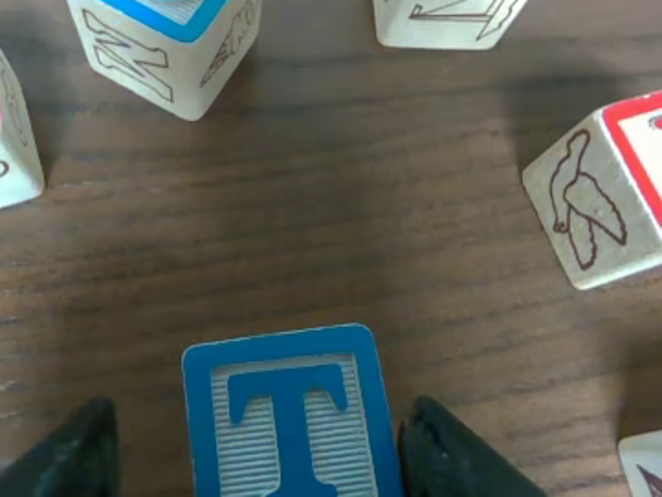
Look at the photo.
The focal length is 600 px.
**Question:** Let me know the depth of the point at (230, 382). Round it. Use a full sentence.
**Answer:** From the viewpoint of this photo, the point at (230, 382) is 9 cm away.

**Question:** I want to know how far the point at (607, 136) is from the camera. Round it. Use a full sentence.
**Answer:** The point at (607, 136) appears at a camera distance of 12 cm.

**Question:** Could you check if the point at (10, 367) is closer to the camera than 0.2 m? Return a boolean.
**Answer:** True

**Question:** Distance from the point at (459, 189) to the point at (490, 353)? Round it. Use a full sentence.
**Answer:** A string stretched from the point at (490, 353) to the point at (459, 189) would measure 4 cm.

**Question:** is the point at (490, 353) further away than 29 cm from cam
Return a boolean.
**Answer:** False

